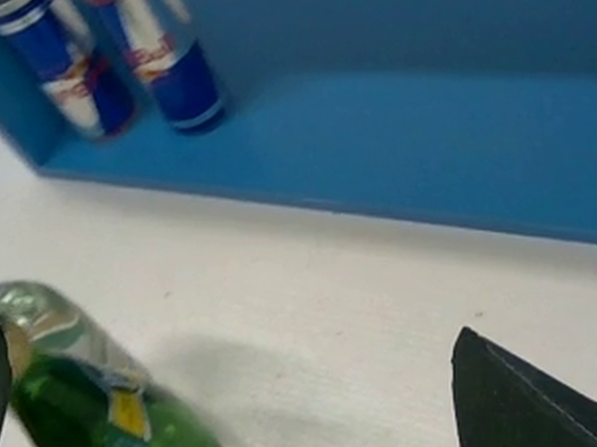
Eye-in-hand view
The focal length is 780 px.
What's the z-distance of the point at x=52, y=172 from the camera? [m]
About 0.601 meters

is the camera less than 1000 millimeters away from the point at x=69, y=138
Yep

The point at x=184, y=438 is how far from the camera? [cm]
About 35.7 centimeters

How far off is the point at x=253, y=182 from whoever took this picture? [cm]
About 52.2 centimeters

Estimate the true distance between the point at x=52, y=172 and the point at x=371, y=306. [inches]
About 11.6 inches

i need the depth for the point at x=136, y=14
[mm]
About 481 millimeters

